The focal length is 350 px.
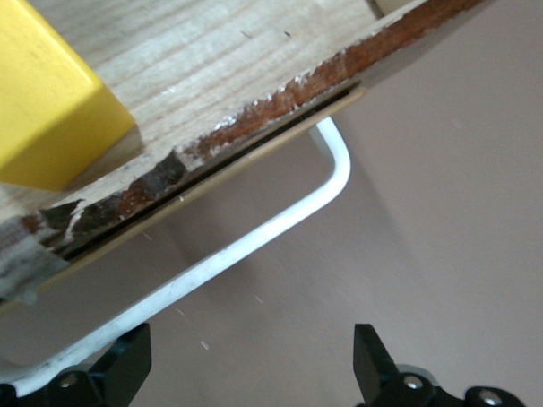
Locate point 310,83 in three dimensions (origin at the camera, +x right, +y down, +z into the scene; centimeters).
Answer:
(1.0, -3.2, 9.3)

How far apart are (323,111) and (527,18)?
0.348 meters

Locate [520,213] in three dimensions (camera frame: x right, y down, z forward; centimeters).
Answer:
(23.0, 1.0, 31.7)

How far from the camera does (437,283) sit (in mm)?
301

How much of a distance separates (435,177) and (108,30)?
10.76 inches

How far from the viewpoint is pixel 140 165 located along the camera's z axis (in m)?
0.092

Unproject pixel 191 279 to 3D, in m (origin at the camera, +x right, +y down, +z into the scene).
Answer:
(-0.029, 0.028, 0.126)

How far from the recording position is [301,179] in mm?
295

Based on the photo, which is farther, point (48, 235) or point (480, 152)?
point (480, 152)

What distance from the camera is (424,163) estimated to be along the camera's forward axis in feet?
1.017

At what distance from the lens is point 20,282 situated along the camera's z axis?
99mm

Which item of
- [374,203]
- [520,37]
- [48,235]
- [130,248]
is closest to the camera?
[48,235]

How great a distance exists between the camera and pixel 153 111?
160mm

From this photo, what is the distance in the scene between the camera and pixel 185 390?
0.267m

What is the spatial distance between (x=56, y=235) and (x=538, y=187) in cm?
38.5

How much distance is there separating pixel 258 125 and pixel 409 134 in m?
0.256

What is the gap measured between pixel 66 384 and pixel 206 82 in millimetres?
131

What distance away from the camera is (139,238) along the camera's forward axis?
273 mm

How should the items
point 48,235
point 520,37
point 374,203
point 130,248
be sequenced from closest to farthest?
point 48,235, point 130,248, point 374,203, point 520,37

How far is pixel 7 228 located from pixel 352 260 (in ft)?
0.823

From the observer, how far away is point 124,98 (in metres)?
0.158

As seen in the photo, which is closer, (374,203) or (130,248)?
(130,248)

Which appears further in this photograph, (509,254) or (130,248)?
(509,254)
